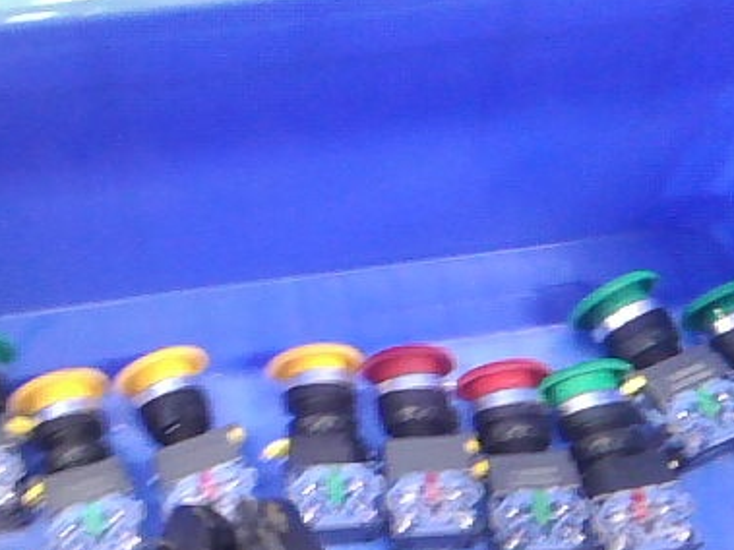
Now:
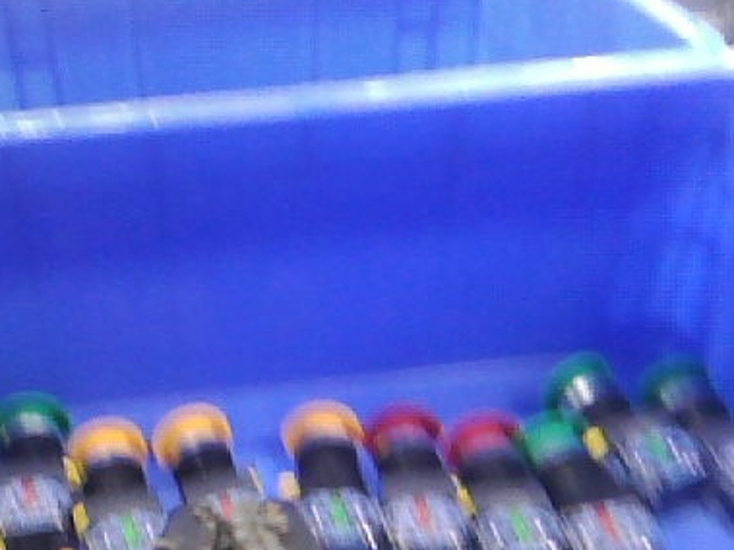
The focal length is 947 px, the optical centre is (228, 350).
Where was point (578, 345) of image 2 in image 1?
[621, 227]
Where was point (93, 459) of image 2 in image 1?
[47, 412]
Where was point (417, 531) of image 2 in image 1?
[424, 511]
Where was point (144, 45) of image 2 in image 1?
out of view
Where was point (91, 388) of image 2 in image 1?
[36, 295]
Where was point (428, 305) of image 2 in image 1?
[448, 194]
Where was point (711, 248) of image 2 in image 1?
out of view
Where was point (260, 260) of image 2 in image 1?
[242, 159]
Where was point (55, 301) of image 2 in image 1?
out of view
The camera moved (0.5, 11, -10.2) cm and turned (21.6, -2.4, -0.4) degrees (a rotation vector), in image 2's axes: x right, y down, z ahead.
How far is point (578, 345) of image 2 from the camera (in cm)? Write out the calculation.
Match in image 1: (621, 227)
Lens distortion: small
With the camera's turn undone = (621, 227) rotated by (-21.6, 2.4, 0.4) degrees = (678, 594)
Disparity in y = 594 - 345 = 249 px
Pixels from centre = 594 - 350 = 244 px
Depth = (focal length * move down - pixels from centre * move ahead) / disparity = (947 * 11 - 244 * (-10.2)) / 249 = (10417 - (-2488.8)) / 249 = 12905.8 / 249 = 51.8 cm
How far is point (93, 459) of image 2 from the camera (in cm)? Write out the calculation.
Match in image 1: (47, 412)
Lens distortion: small
With the camera's turn undone = (47, 412) rotated by (-21.6, 2.4, 0.4) degrees = (70, 795)
Disparity in y = 795 - 459 = 336 px
Pixels from centre = 795 - 350 = 445 px
Depth = (focal length * move down - pixels from centre * move ahead) / disparity = (947 * 11 - 445 * (-10.2)) / 336 = (10417 - (-4539)) / 336 = 14956 / 336 = 44.5 cm
